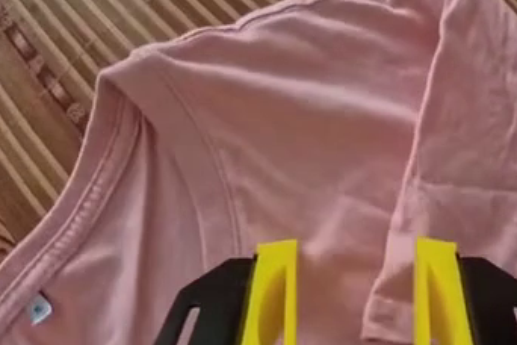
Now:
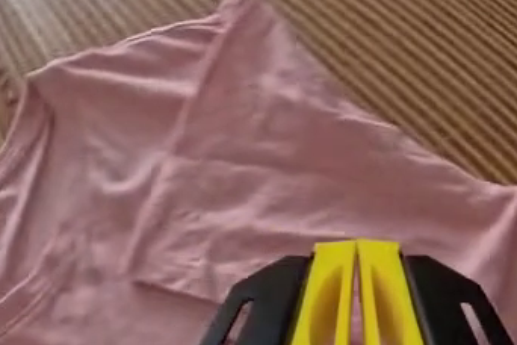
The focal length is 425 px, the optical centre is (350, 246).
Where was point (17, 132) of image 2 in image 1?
[92, 156]
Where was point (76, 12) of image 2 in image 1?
out of view
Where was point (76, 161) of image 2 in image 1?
[214, 206]
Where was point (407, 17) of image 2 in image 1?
out of view
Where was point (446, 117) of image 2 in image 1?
out of view
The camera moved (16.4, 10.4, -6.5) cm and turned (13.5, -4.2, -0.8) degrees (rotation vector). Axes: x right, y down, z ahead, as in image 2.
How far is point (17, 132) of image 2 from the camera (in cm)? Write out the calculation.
Match in image 1: (92, 156)
Lens distortion: too large to triangulate
Depth by eye ≈ 31.0 cm
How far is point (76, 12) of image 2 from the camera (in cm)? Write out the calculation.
Match in image 1: out of view, so can't triangulate
Depth by eye ≈ 35.3 cm
